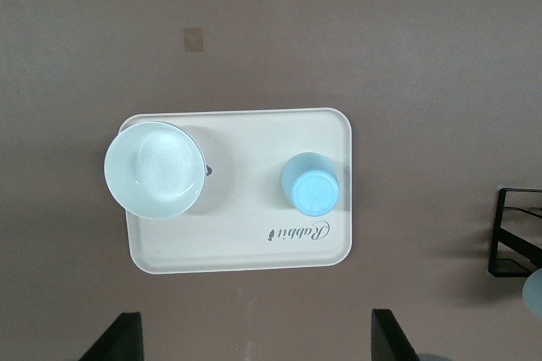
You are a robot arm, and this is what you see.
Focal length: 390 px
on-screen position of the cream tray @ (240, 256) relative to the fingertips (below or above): Above.
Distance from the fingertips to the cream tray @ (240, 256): 38.6 cm.
